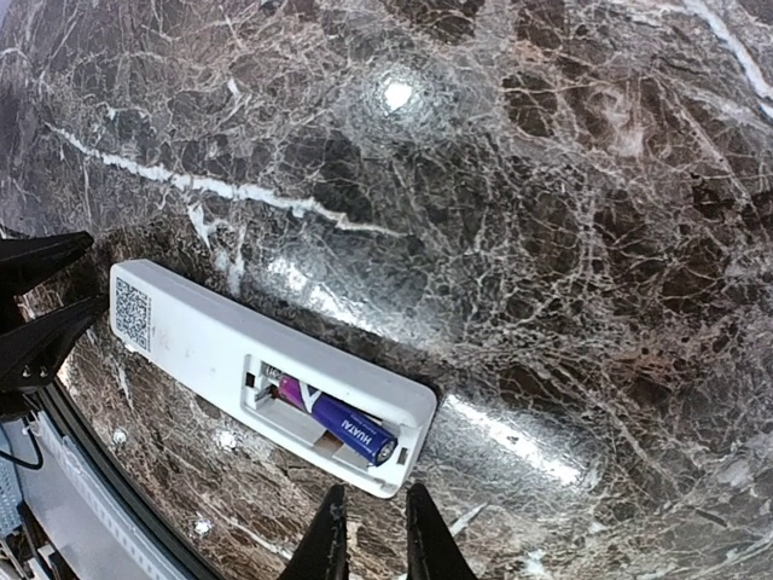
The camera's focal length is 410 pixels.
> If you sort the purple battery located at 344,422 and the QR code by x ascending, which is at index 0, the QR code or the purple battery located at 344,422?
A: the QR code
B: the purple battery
A
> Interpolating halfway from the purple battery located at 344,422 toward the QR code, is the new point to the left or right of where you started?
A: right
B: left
B
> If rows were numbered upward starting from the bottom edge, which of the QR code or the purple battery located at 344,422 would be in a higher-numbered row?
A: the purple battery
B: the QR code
B
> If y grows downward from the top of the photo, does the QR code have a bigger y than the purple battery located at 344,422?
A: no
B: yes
A
